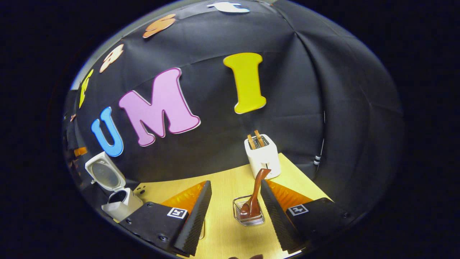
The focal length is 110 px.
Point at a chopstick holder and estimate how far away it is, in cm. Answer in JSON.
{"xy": [248, 212], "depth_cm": 24.0}
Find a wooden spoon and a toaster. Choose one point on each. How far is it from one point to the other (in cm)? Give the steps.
Wooden spoon: at (253, 196), depth ~ 26.4 cm
Toaster: at (264, 156), depth ~ 41.5 cm
Offset in the image plane ~ 11.2 cm
Depth offset = 41.5 - 26.4 = 15.1 cm
Straight-line distance = sqrt(offset in the image plane**2 + depth offset**2) = sqrt(11.2**2 + 15.1**2) = 18.8 cm
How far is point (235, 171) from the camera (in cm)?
61.2
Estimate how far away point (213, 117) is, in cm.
49.1
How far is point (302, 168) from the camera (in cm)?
59.8
